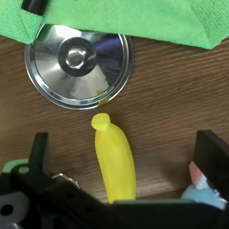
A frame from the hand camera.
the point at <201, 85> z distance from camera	24.0 centimeters
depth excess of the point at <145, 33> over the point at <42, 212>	12.7 centimeters
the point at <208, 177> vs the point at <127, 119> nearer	the point at <208, 177>
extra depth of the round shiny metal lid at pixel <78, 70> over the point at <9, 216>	13.0 centimeters
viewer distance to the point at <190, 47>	23.0 centimeters
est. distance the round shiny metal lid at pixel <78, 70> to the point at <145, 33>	6.6 centimeters
